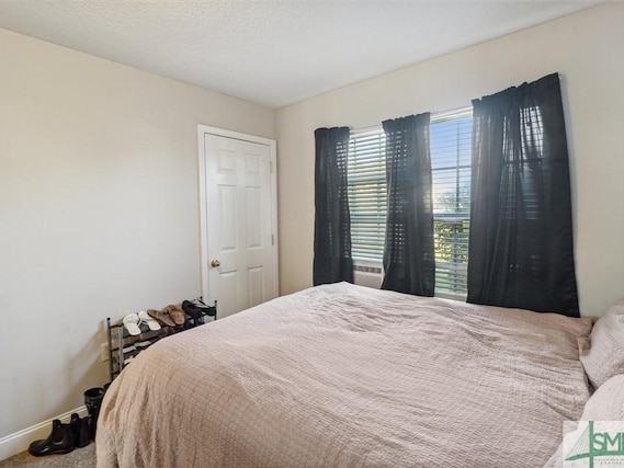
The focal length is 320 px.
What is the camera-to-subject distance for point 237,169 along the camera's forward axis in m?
3.18

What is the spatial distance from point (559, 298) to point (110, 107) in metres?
3.26

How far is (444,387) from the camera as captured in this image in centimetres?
114

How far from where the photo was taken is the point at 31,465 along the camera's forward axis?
192 cm

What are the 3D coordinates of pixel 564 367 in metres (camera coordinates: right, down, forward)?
(1.02, 0.54, 1.26)

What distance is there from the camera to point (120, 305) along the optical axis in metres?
2.45

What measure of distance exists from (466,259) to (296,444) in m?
1.88

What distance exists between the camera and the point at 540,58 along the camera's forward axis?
6.38 ft

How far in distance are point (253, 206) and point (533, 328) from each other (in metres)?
2.56

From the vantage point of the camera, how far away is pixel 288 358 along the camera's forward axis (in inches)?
54.4

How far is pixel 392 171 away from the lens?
8.55 feet

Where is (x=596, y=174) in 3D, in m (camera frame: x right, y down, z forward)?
(1.64, -0.34, 1.79)

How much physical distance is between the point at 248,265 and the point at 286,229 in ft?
1.86

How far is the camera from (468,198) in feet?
7.51

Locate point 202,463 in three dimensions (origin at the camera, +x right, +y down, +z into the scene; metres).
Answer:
(-0.36, 0.76, 1.08)

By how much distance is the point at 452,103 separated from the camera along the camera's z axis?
2.31 metres

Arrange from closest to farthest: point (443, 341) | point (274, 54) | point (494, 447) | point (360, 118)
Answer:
point (494, 447) → point (443, 341) → point (274, 54) → point (360, 118)

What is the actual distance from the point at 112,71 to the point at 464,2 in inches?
93.7

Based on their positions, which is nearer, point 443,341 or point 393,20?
point 443,341

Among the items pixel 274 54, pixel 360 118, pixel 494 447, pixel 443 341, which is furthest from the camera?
pixel 360 118

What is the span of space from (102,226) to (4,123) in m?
0.78

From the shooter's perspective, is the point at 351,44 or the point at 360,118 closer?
the point at 351,44

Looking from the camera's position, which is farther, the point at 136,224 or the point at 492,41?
the point at 136,224
